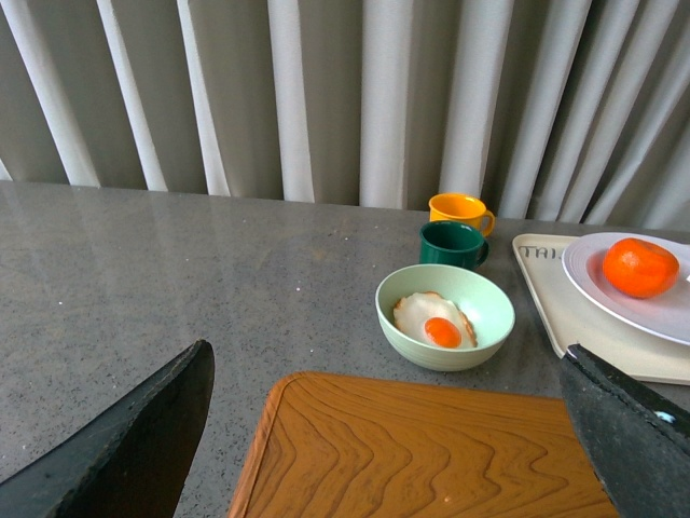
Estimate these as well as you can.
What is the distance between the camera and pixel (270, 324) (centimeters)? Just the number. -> 46
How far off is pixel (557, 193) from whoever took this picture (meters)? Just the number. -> 0.66
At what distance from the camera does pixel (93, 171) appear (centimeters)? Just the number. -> 74
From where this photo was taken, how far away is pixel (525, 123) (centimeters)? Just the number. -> 61
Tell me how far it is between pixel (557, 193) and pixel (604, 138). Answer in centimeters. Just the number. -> 10
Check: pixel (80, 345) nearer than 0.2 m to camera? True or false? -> False
